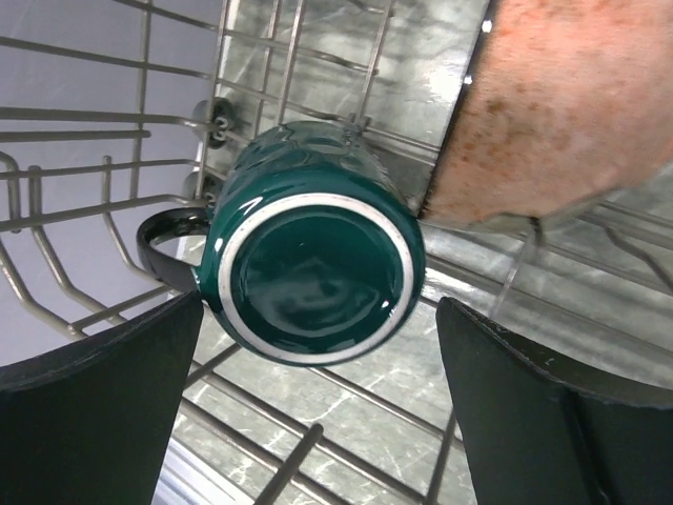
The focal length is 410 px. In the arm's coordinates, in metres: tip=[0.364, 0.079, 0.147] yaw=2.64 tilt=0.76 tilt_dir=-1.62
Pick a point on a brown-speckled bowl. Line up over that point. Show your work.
Brown-speckled bowl: at (568, 96)
Where the gripper would land: (324, 299)
Offset right in the picture ≈ 0.071 m
Offset up in the picture ≈ 0.066 m
Picture right, in the arm's axes = (cos(yaw), sin(yaw)) = (cos(2.64), sin(2.64)) = (-0.877, 0.481)
Picture up, in the arm's axes = (-sin(yaw), cos(yaw)) = (-0.481, -0.877)
Move = offset right × picture right + offset up × picture up = 0.071 × (-0.877, 0.481) + 0.066 × (-0.481, -0.877) = (-0.094, -0.024) m
Goal = tip + move = (0.364, 0.079) + (-0.094, -0.024) = (0.270, 0.055) m
Distance to move = √((-0.094)² + (-0.024)²) = 0.097 m
Lined up before the move (within 0.02 m)? 0.097 ≥ 0.02, so no
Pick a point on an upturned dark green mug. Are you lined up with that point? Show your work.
Upturned dark green mug: at (310, 268)
Where the gripper would land: (324, 299)
Offset right in the picture ≈ -0.004 m
Offset up in the picture ≈ 0.012 m
Picture right, in the arm's axes = (cos(yaw), sin(yaw)) = (cos(2.64), sin(2.64)) = (-0.877, 0.481)
Picture up, in the arm's axes = (-sin(yaw), cos(yaw)) = (-0.481, -0.877)
Move = offset right × picture right + offset up × picture up = -0.004 × (-0.877, 0.481) + 0.012 × (-0.481, -0.877) = (-0.002, -0.012) m
Goal = tip + move = (0.364, 0.079) + (-0.002, -0.012) = (0.362, 0.067) m
Distance to move = √((-0.002)² + (-0.012)²) = 0.012 m
Lined up (within 0.02 m)? 0.012 < 0.02, so yes
